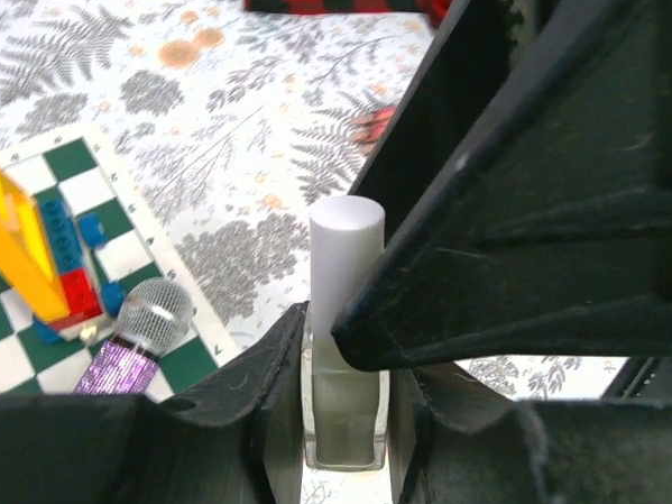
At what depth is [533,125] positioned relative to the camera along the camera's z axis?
6.2 centimetres

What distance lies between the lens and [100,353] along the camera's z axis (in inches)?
12.99

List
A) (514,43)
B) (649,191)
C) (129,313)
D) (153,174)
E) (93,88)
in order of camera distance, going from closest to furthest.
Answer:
1. (649,191)
2. (514,43)
3. (129,313)
4. (153,174)
5. (93,88)

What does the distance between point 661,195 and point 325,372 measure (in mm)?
73

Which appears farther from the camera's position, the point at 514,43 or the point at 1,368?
the point at 1,368

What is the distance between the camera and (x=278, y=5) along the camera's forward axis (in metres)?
0.549

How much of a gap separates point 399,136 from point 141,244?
34.1 cm

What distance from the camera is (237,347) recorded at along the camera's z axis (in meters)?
0.382

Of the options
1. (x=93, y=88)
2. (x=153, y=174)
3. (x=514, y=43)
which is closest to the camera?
(x=514, y=43)

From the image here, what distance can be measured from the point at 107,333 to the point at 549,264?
1.207 feet

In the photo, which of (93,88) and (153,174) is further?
(93,88)

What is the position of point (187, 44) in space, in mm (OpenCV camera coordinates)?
(-157, -221, 517)

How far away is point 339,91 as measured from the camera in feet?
1.682

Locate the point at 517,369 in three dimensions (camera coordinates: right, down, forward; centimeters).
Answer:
(15.4, 9.9, 40.0)

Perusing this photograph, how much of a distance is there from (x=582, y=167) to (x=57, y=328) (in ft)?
1.184

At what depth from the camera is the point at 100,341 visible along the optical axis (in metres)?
0.369

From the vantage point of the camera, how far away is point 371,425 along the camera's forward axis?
10.9cm

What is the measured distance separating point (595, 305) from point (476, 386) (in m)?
0.024

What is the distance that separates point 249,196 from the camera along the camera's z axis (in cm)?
44.3

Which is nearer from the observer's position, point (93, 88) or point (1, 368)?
point (1, 368)

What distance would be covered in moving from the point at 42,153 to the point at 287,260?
0.241 m

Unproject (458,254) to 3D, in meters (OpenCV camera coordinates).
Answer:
(0.019, 0.000, 0.075)

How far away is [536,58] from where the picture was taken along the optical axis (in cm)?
6.4
